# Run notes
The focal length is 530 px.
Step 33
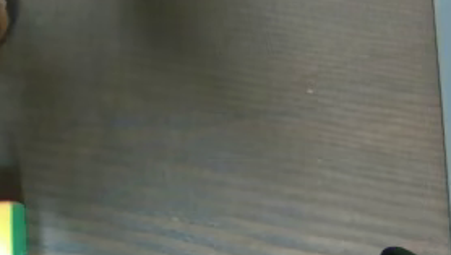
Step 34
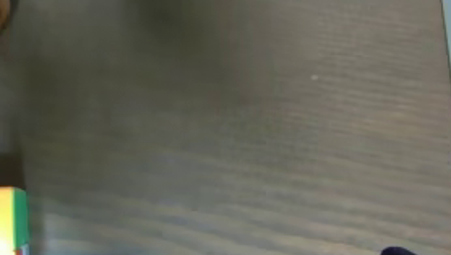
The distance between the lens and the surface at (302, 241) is 28.1 centimeters.
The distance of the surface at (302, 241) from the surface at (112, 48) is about 13.7 centimeters.
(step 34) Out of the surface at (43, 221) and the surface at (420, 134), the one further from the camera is the surface at (420, 134).
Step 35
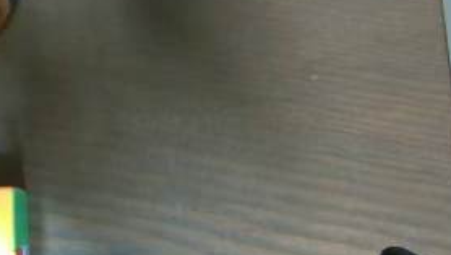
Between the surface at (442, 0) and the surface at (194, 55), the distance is 14.8 centimeters.
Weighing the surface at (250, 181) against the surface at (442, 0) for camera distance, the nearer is the surface at (250, 181).
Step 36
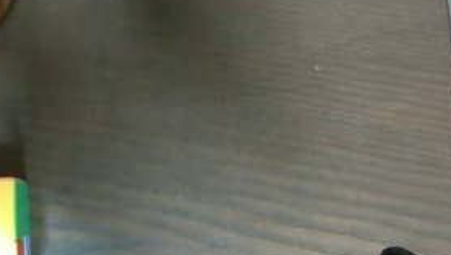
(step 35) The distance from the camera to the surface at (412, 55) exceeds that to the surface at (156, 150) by 4.5 centimeters.
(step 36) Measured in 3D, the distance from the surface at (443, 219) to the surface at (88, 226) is 18.1 centimeters.
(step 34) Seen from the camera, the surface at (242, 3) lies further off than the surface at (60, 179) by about 4.0 centimeters.
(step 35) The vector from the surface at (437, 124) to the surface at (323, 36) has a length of 7.6 centimeters.
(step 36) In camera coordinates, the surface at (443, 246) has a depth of 29.8 centimeters.
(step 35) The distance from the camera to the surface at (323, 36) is 30.2 centimeters.
